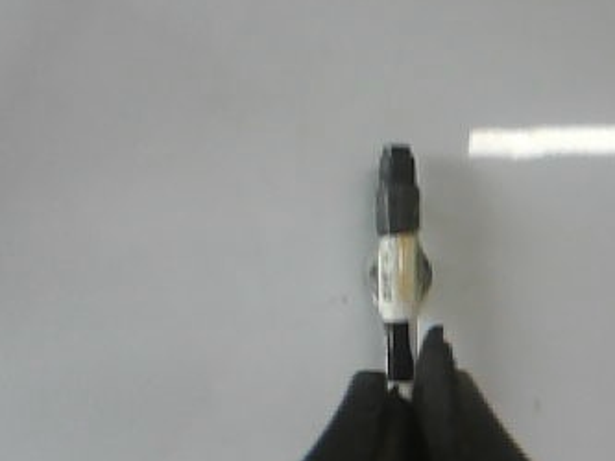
Q: does the camera sit more than 30 centimetres from pixel (311,345)
(Y/N)
A: Y.
Q: Report the depth value at pixel (303,380).
A: 42.6 centimetres.
Q: In this picture, how far from the camera is pixel (503,205)?
A: 41.2 centimetres.
